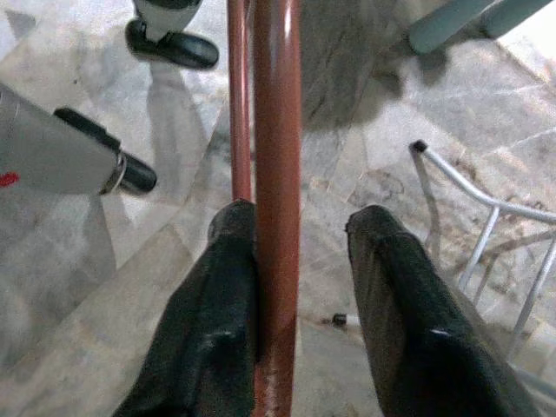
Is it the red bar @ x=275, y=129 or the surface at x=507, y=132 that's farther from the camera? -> the surface at x=507, y=132
